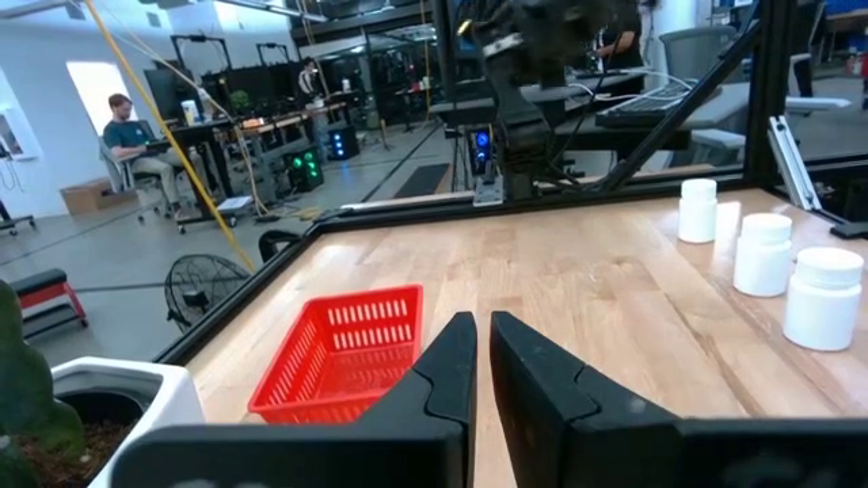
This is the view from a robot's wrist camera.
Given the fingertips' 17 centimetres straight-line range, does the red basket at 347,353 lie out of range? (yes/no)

Yes

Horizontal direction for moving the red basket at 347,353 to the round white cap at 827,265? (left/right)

right

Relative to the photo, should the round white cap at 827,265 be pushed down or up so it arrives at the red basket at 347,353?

down

